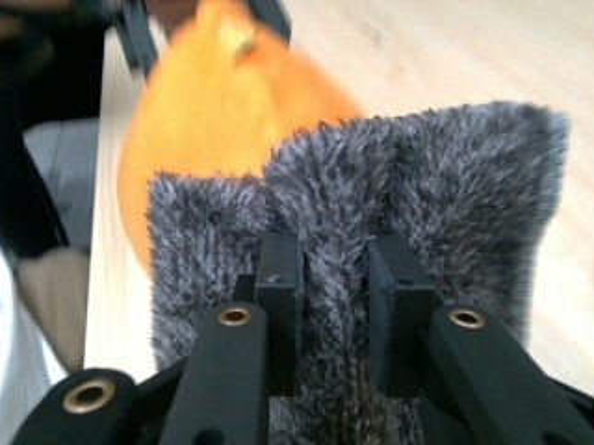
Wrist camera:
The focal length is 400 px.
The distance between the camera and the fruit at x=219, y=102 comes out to 5.2 inches.
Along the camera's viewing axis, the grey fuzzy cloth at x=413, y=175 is 3.5 inches out.
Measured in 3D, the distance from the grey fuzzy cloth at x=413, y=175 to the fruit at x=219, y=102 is 2.8 inches.
